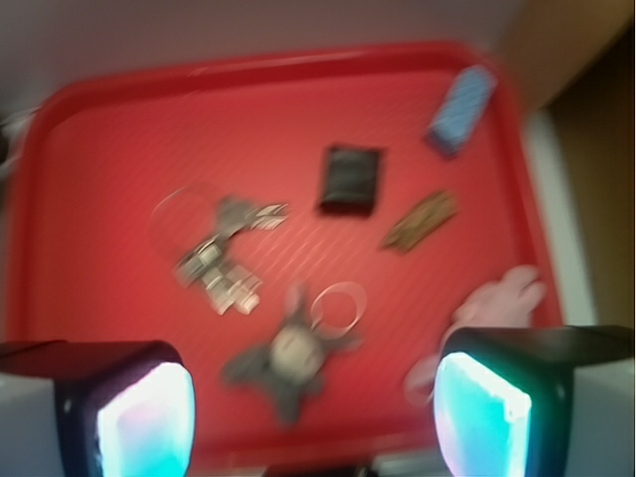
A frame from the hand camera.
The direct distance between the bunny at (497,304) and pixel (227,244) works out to 19.5 centimeters.
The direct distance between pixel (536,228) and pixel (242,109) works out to 25.3 centimeters.
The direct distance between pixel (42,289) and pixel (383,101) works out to 32.0 centimeters.
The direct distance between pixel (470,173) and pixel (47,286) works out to 35.3 centimeters.
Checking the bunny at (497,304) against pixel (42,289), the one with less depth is the bunny at (497,304).
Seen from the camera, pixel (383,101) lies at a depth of 28.0 centimeters.
